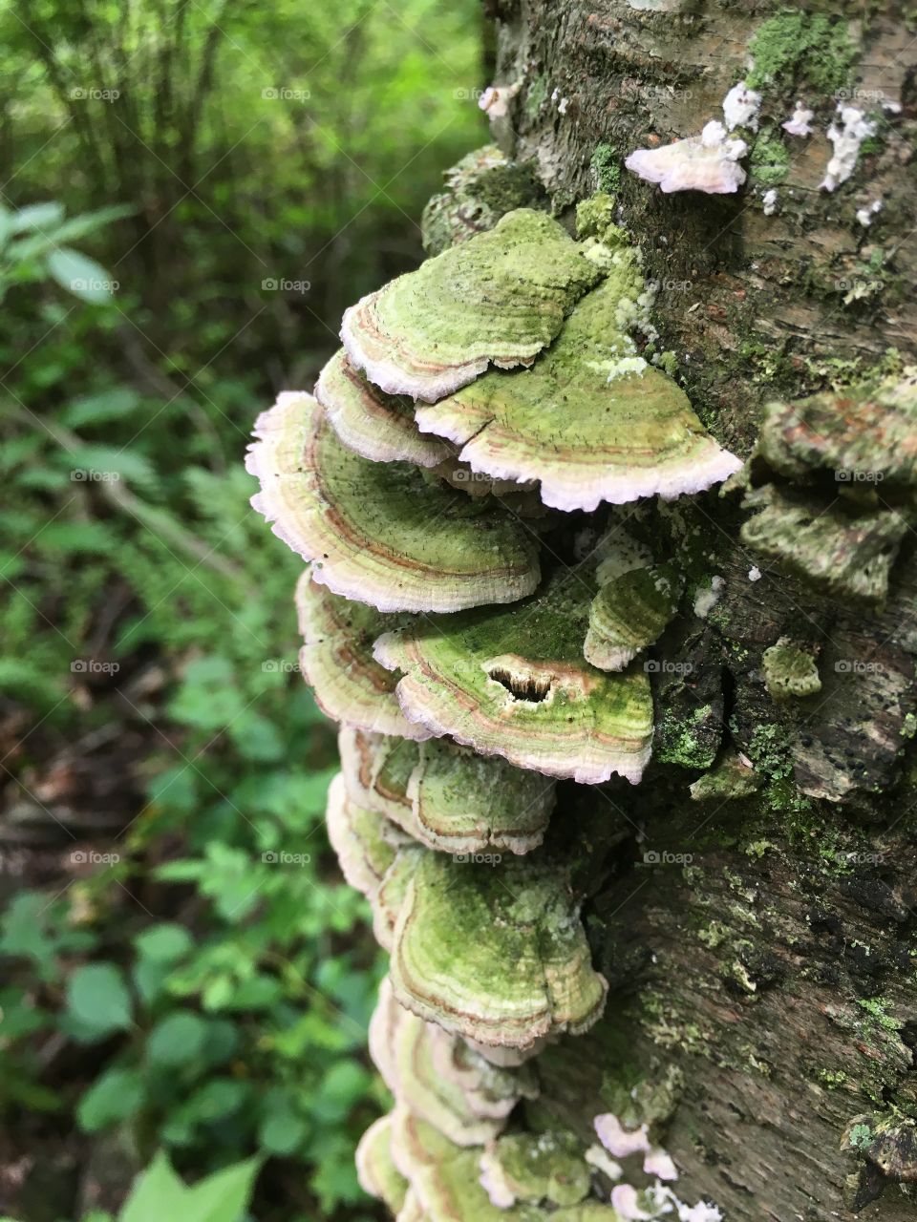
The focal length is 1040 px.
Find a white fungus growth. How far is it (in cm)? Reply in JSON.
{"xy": [693, 162], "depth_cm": 18.1}
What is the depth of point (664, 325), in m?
0.203
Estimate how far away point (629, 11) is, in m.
0.197
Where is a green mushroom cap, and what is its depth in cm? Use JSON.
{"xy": [586, 413], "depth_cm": 19.3}
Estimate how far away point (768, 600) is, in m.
0.196
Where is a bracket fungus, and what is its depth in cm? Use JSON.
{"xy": [487, 655], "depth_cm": 21.5}
